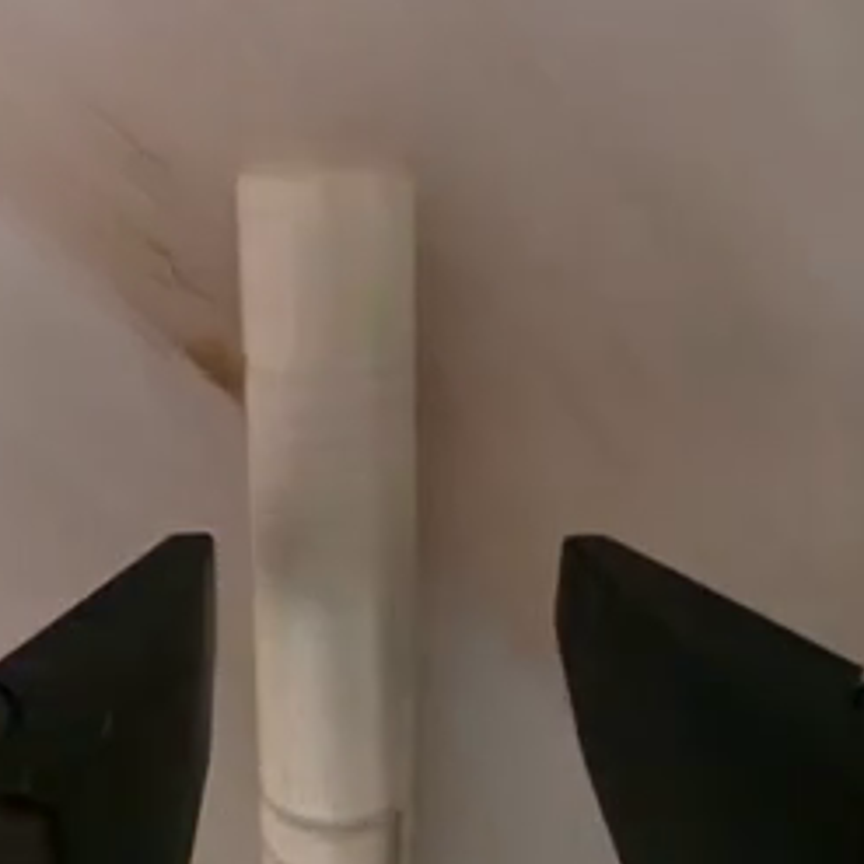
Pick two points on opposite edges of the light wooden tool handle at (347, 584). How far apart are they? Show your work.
True size ≈ 1.7 cm
Opposite edges: (255, 586), (412, 584)
Size in pixels = sqrt((412 - 255)^2 + (586 - 584)^2) = 157 px
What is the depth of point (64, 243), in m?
0.124
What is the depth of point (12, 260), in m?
0.124
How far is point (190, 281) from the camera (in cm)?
12.6
